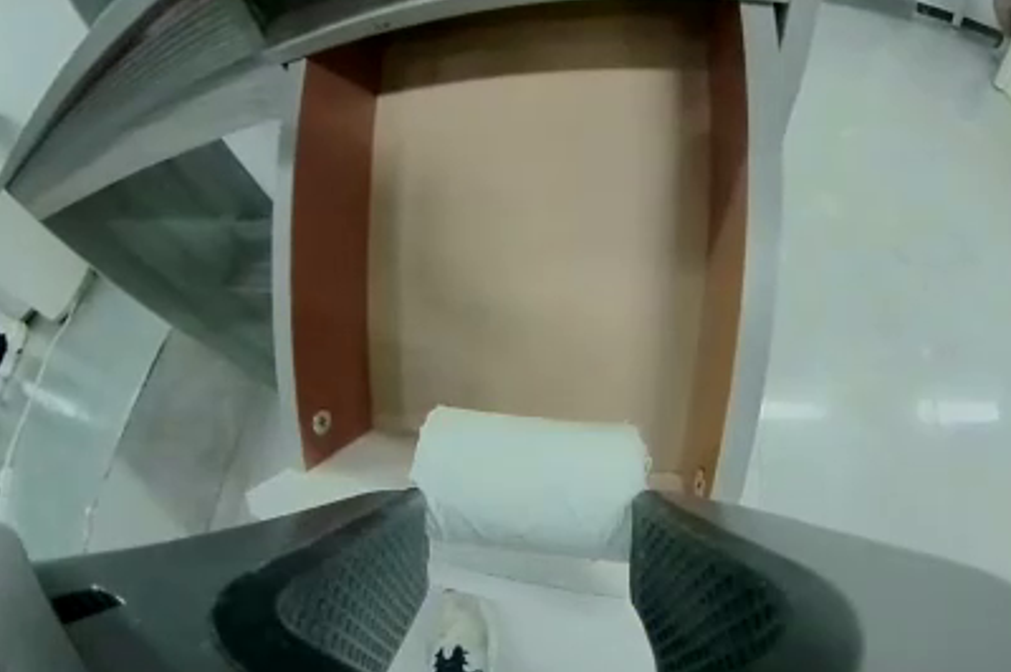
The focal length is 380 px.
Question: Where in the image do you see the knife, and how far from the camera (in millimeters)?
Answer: Knife not visible

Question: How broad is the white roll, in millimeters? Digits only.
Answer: 30

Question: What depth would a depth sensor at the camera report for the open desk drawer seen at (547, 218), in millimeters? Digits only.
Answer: 170

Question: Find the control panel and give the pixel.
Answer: No control panel visible

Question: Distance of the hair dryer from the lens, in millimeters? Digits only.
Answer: No hair dryer visible

